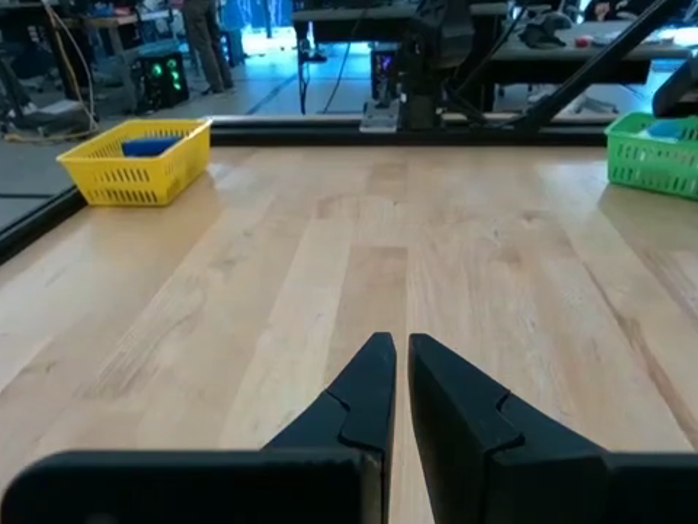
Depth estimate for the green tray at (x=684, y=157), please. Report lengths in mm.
447
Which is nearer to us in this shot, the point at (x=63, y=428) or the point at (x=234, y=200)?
point at (x=63, y=428)
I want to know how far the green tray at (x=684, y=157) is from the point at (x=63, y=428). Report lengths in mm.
549
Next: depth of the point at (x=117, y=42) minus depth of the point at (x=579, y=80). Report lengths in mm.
3013
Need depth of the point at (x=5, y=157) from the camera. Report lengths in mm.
3316
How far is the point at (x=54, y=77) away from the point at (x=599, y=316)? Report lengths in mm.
4626
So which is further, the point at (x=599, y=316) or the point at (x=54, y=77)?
point at (x=54, y=77)
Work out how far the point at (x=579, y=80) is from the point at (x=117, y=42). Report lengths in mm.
3919
